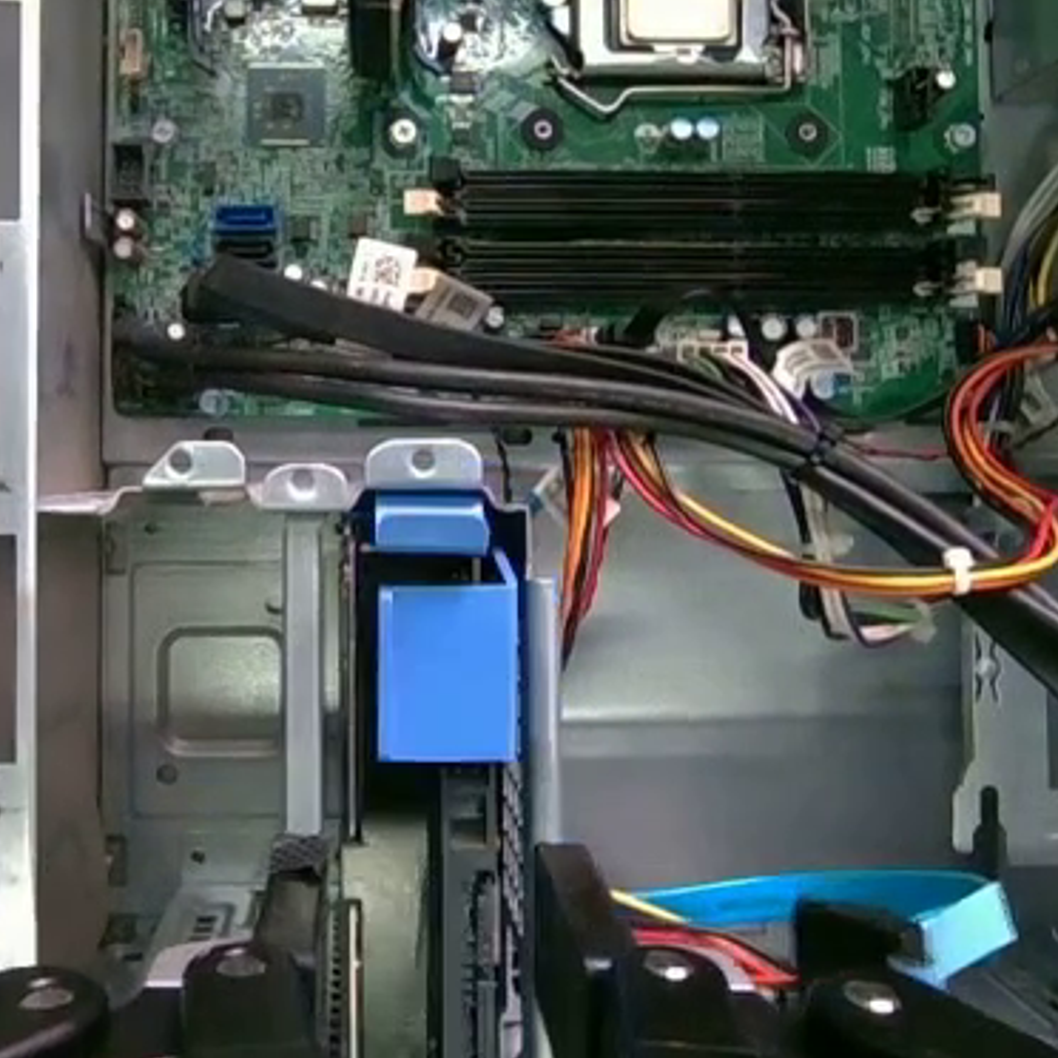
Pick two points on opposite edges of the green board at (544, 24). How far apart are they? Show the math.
Physical size ~ 24.2 cm
Edges: (111, 31), (973, 19)
Size in pixels = sqrt((973 - 111)**2 + (31 - 19)**2) = 862 px
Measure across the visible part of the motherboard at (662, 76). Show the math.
Physical size ~ 24.4 cm
Edges: (109, 76), (979, 76)
Size in pixels = 979 - 109 = 870 px
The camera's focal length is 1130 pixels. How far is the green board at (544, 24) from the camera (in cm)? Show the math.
Depth = focal length * physical size / size in pixels = 1130 * 24.2 / 862 = 31.7 cm
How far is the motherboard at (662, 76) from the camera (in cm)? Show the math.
Depth = focal length * physical size / size in pixels = 1130 * 24.4 / 870 = 31.7 cm
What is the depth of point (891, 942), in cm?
13.7
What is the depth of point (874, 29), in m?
0.315
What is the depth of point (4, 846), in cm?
15.5
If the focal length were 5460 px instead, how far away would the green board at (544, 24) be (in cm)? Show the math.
Depth = focal length * physical size / size in pixels = 5460 * 24.2 / 862 = 153.3 cm
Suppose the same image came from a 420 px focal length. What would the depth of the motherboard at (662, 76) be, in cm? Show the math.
Depth = focal length * physical size / size in pixels = 420 * 24.4 / 870 = 11.8 cm
